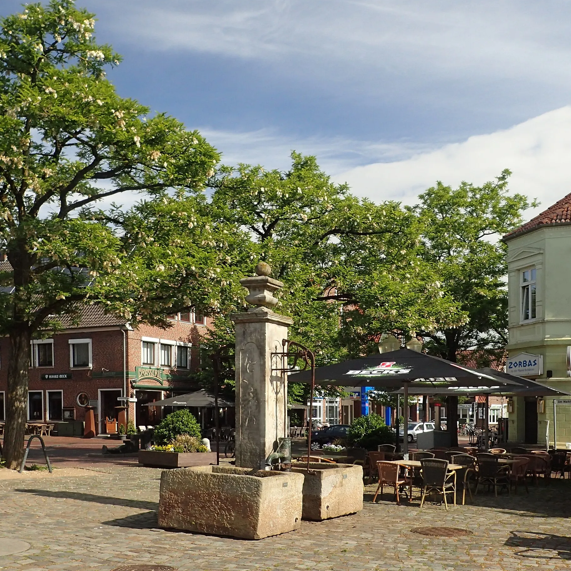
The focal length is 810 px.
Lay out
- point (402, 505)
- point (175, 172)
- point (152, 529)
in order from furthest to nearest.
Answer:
point (175, 172) → point (402, 505) → point (152, 529)

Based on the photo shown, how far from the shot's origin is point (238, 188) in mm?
28870

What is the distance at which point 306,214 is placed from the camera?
2937cm

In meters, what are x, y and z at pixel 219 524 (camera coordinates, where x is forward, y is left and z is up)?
(10.55, 0.86, -3.13)

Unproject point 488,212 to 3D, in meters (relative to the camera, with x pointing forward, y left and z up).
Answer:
(38.23, -9.60, 3.44)

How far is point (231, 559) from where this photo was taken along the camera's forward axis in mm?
9076

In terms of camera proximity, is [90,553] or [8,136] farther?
[8,136]

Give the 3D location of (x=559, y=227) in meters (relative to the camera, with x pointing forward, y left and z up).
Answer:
(28.32, -9.59, 2.03)

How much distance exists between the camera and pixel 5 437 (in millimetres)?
20441

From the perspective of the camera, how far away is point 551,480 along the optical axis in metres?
19.3

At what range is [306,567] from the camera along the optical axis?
8725mm

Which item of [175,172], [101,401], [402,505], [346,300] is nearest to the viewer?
[402,505]

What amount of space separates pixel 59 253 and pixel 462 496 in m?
10.0

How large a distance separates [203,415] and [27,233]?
32150mm

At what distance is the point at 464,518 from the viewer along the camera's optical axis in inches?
501

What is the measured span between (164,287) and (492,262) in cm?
2000

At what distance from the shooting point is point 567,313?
28.2 meters

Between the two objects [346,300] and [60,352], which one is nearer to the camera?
[346,300]

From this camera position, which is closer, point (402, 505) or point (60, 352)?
point (402, 505)

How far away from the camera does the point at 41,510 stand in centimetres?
1304

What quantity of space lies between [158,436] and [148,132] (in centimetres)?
987

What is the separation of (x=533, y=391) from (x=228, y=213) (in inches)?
555

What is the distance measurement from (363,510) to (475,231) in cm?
2557
